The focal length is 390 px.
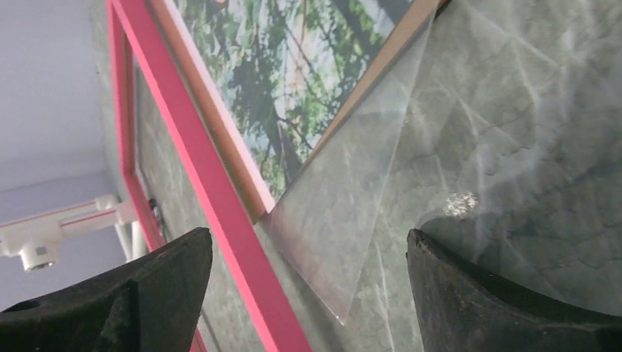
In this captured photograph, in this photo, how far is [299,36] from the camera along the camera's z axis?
173 mm

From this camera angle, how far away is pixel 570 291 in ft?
0.345

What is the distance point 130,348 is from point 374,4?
0.125 metres

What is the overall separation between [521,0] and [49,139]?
96.4cm

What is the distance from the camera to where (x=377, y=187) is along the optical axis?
0.533 ft

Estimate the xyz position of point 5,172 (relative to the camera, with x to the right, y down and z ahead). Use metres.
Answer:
(-0.685, -0.008, 0.876)

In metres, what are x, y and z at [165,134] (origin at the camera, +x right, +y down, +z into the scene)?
(-0.158, -0.045, 0.424)

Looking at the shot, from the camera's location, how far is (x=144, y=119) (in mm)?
480

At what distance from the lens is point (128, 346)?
86mm

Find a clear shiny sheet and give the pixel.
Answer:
(348,217)

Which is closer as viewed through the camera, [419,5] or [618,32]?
[618,32]

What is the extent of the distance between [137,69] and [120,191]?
54.5cm

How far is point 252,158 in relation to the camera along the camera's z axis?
24.3cm

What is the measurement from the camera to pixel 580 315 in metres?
0.067

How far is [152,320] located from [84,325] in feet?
0.094

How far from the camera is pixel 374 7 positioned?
0.133 metres

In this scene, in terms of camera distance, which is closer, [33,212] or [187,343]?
[187,343]

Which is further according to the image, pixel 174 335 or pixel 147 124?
pixel 147 124
